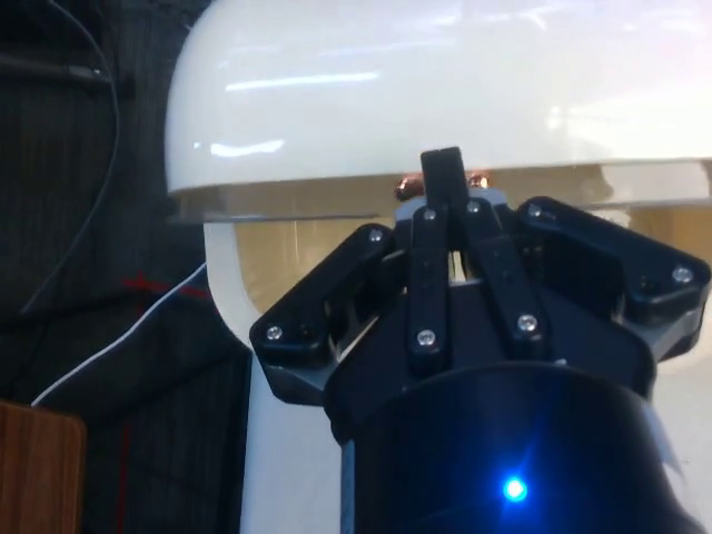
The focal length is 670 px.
Distance between the spot at column 127, row 100 and the spot at column 572, row 142 please
(in feet)
4.4 ft
Distance between the spot at column 270, row 259 and the spot at column 23, row 106 please
(in feet)
4.1 ft
Distance between the spot at column 132, row 384 and the spot at column 233, row 381 please
(in feet)
0.8 ft
Need depth of the spot at column 233, row 381 from the camera. (in feet)
4.8 ft
Does the spot at column 270, row 259 fall at a range of less than 2 ft from the camera?
Yes
How far does the camera sit from the spot at column 127, row 100 in feet?
4.8 ft
Find the distance between the spot at column 132, row 384 and the camera. (in feet)
4.9 ft
Verify: the spot at column 572, row 142 has smaller depth from the camera than the spot at column 18, row 138.
Yes
